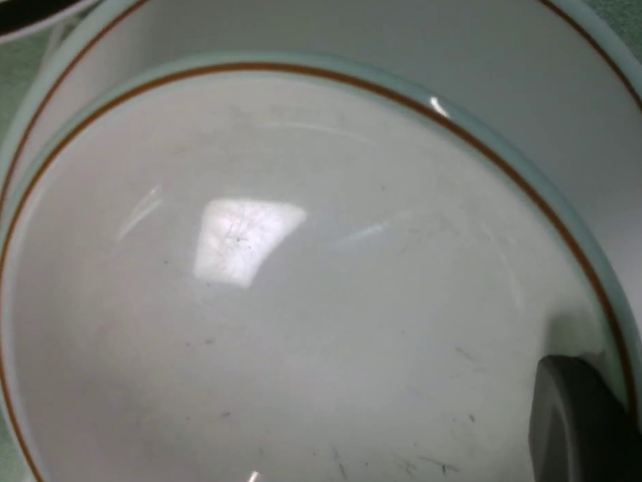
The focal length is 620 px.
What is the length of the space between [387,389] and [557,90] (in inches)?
3.34

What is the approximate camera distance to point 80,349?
136 mm

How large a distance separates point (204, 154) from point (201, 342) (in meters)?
0.041

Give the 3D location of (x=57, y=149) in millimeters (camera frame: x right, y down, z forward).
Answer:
(-49, -17, 119)

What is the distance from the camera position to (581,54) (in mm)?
150

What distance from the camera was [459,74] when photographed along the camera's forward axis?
151mm

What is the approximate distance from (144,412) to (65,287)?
32mm

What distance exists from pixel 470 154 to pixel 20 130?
12.6cm

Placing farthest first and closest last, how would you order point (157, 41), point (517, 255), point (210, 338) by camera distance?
1. point (157, 41)
2. point (210, 338)
3. point (517, 255)

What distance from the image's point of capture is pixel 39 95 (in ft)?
0.551

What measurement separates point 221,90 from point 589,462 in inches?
3.24

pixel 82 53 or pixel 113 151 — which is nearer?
pixel 113 151

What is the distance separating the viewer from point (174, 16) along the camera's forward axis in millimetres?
156

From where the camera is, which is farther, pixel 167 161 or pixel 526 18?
pixel 526 18

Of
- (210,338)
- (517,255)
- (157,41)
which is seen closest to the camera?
(517,255)

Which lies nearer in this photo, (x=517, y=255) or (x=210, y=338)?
(x=517, y=255)

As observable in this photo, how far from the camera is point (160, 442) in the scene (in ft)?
0.454

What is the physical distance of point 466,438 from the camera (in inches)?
4.87

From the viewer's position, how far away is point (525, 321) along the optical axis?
0.377 ft

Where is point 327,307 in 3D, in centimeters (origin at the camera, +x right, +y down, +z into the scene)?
(0.1, 1.4, 12.5)

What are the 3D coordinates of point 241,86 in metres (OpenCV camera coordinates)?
(-0.014, -0.027, 0.108)

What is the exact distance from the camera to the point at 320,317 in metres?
0.126

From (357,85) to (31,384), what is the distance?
0.093 metres
